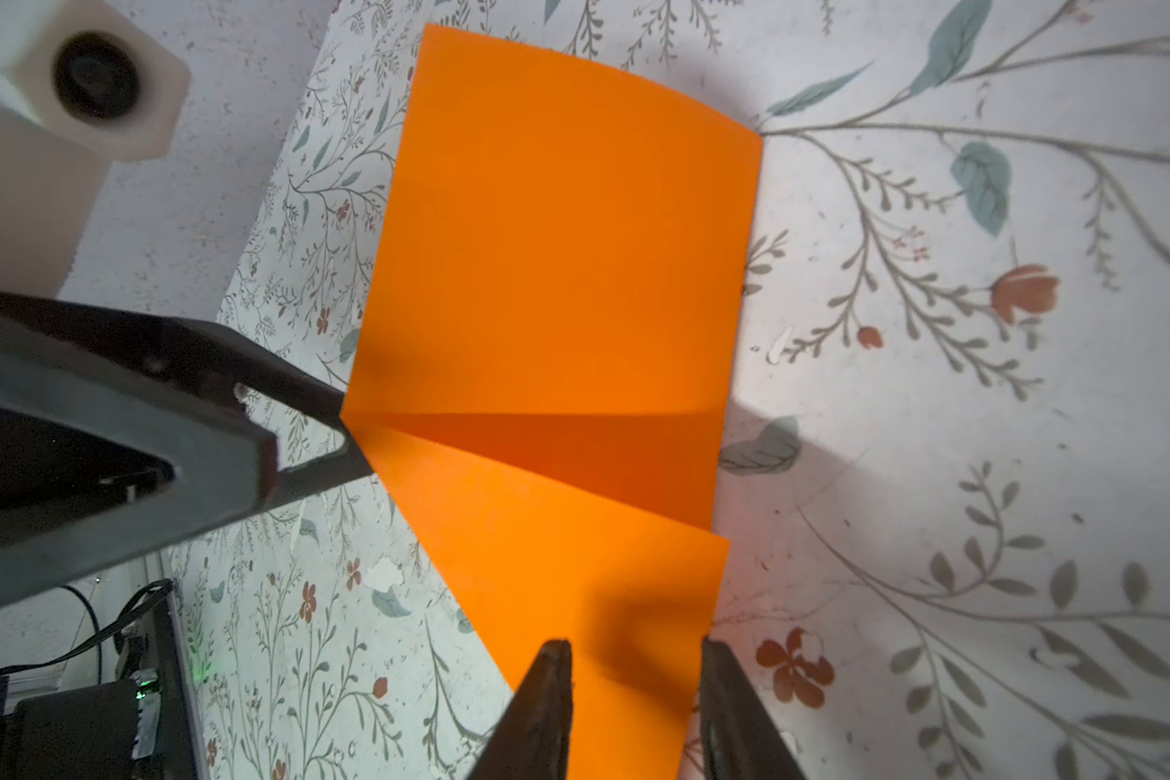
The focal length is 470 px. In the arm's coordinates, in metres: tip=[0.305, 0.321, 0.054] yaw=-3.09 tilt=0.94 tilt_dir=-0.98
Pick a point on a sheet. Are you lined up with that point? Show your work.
Sheet: pixel (550, 251)
Spot straight below the gripper: (668, 655)
Gap right in the image ≈ -0.020 m
Gap up in the image ≈ 0.094 m
Image right, in the arm's axes = (cos(yaw), sin(yaw)) = (cos(-3.09), sin(-3.09)) = (-0.999, -0.052)
Image up, in the arm's axes = (-sin(yaw), cos(yaw)) = (0.052, -0.999)
Move = gap right × image right + gap up × image up = -0.020 × (-0.999, -0.052) + 0.094 × (0.052, -0.999) = (0.025, -0.093) m
Target = tip + move = (0.305, 0.321) + (0.025, -0.093) = (0.330, 0.228) m
Length of the move = √(0.025² + (-0.093)²) = 0.096 m
Lined up (within 0.02 m)? 0.096 ≥ 0.02, so no
